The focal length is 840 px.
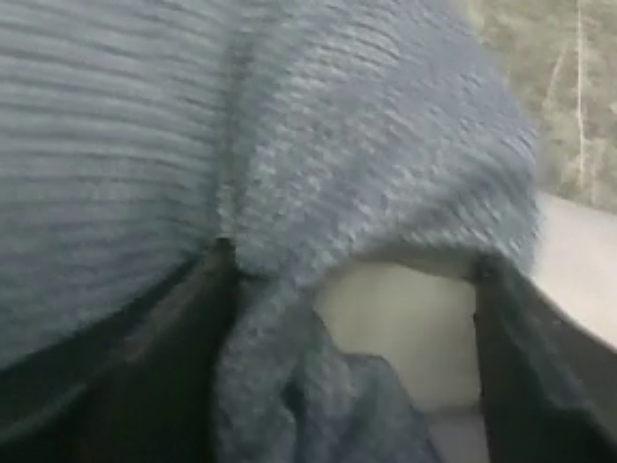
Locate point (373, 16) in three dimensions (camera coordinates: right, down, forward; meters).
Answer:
(0.013, -0.043, 0.163)

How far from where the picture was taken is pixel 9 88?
141 mm

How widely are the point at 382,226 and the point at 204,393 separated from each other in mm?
42

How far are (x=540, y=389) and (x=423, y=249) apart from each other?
6.5cm

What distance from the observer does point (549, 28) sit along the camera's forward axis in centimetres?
44.7

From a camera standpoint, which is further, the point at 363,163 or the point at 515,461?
the point at 363,163

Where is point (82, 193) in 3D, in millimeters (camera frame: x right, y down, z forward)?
(-38, -7, 146)

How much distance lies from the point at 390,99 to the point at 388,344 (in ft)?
0.149

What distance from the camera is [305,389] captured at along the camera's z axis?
150 millimetres

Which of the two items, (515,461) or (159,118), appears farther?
(159,118)

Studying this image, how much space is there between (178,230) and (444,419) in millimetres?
60

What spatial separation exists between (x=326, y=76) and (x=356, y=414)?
2.44 inches

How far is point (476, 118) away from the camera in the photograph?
0.156 m

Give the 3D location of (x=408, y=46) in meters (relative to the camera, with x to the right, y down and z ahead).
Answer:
(0.020, -0.036, 0.161)

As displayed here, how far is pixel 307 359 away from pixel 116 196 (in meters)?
0.044

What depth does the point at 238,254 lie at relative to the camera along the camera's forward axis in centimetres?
15.4

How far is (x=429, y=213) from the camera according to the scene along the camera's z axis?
0.149m

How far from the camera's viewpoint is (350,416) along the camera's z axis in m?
0.151

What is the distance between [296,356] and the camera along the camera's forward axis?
0.150m

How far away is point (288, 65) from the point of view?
6.24 inches
